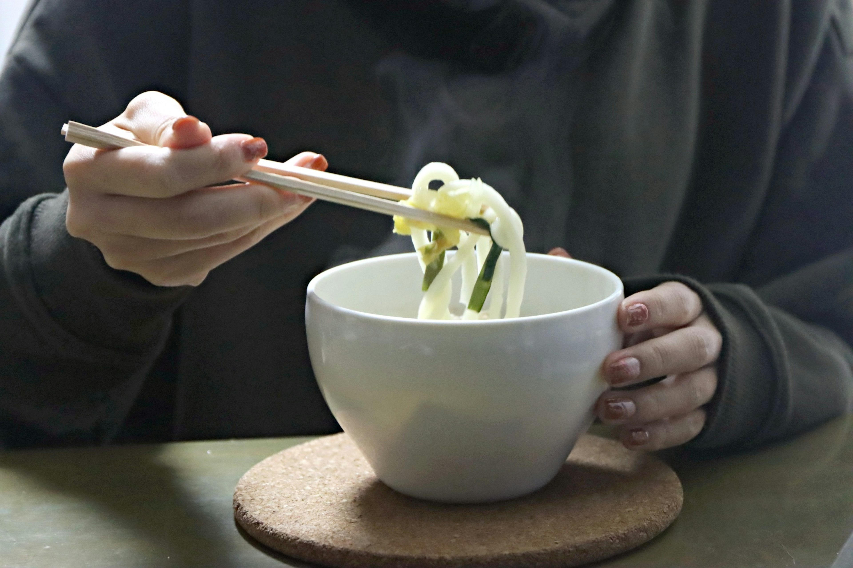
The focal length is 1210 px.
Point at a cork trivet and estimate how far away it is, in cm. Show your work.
Location: (431, 533)
Endpoints: (234, 509), (677, 513)
Apparent size = √((677 - 234)² + (513 - 509)²) = 443 px
True size ≈ 19.4 cm
Depth = focal length · true size / apparent size = 1210 · 19.4 / 443 = 53.0 cm
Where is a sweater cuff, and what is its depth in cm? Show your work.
Location: (734, 363)
Endpoints: (714, 285), (751, 443)
Apparent size = √((751 - 714)² + (443 - 285)²) = 162 px
True size ≈ 8.3 cm
Depth = focal length · true size / apparent size = 1210 · 8.3 / 162 = 62.0 cm
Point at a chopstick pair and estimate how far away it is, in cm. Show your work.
Location: (301, 182)
Endpoints: (62, 127), (485, 229)
Apparent size = √((485 - 62)² + (229 - 127)²) = 435 px
True size ≈ 19.2 cm
Depth = focal length · true size / apparent size = 1210 · 19.2 / 435 = 53.4 cm
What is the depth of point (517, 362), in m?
0.500
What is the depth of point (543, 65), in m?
0.816
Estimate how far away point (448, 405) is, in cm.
50.6
